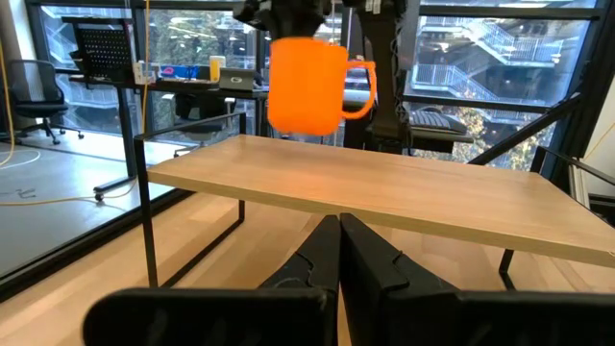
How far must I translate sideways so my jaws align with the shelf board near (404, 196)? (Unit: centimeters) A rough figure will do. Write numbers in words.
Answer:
Seven centimetres to the right
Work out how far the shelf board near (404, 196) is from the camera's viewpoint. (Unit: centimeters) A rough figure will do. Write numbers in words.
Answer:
Twenty-eight centimetres
